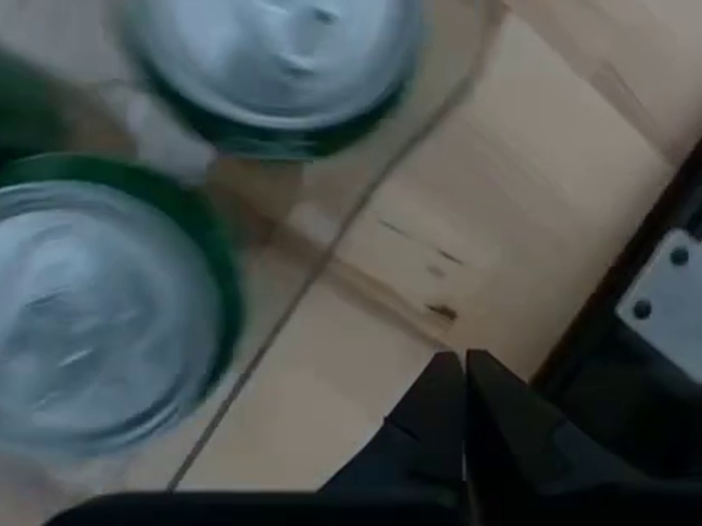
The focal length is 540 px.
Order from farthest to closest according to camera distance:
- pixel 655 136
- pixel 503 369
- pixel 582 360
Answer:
pixel 655 136 > pixel 582 360 > pixel 503 369

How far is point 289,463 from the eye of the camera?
0.847 feet

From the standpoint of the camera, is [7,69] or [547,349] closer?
[7,69]

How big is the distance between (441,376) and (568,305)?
20.3 cm

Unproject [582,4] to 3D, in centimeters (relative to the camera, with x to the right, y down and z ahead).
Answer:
(10.7, -12.0, 24.5)

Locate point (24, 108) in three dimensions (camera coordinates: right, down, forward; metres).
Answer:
(-0.123, -0.059, 0.219)

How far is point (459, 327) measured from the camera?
26.1cm

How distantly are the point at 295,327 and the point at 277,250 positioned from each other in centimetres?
3.6

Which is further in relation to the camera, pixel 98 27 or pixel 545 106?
pixel 545 106

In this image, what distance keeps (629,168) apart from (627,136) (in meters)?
0.016

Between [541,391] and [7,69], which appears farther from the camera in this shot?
[541,391]

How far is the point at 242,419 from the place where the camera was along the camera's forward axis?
25.2cm

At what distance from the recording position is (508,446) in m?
0.066

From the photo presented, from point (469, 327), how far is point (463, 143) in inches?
3.45

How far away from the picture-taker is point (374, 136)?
0.241 metres

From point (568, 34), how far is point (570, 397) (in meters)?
0.166

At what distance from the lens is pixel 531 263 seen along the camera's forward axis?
0.262m

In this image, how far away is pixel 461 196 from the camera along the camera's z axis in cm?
25.1

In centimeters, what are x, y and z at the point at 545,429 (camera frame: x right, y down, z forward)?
(2.5, 2.1, 6.8)

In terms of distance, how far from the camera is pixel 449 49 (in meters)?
0.239

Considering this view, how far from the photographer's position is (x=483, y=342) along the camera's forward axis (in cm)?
26.4

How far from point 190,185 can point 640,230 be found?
21.7 cm

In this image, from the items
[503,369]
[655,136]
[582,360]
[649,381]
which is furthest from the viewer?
[655,136]
